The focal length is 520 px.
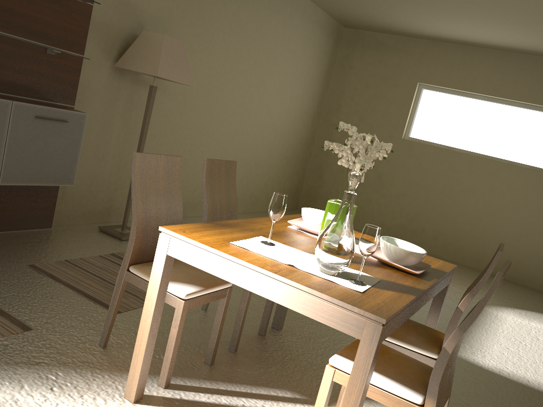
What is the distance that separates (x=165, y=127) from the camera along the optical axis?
206 inches

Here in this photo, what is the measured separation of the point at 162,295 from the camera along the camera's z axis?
7.21 feet

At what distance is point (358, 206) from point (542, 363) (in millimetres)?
4242

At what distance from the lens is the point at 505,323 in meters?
4.94

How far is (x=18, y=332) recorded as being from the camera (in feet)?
8.48

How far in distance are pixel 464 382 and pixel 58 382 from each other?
2.45 meters

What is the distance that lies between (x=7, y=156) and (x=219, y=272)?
219 cm

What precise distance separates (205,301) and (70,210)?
2502mm

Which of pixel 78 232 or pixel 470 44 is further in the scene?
pixel 470 44

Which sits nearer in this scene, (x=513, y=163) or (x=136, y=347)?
(x=136, y=347)

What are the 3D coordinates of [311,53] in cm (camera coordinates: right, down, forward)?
(58, -216, 741)

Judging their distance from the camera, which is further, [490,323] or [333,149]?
[490,323]

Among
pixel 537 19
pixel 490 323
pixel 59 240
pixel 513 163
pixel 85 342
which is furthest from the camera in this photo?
pixel 513 163

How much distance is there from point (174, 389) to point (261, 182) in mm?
4985

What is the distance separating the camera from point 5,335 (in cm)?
253

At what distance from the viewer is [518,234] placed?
22.8 ft

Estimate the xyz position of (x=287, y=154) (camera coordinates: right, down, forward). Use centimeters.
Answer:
(23, -72, 768)

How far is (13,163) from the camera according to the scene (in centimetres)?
349

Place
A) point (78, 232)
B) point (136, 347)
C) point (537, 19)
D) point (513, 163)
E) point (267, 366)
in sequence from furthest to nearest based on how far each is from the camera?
point (513, 163) > point (537, 19) > point (78, 232) > point (267, 366) > point (136, 347)

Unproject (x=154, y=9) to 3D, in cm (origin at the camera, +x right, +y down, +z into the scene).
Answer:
(-106, -175, 466)

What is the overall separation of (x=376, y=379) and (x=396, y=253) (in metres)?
0.66

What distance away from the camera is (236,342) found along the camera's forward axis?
2935 mm

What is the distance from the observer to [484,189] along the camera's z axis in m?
7.15
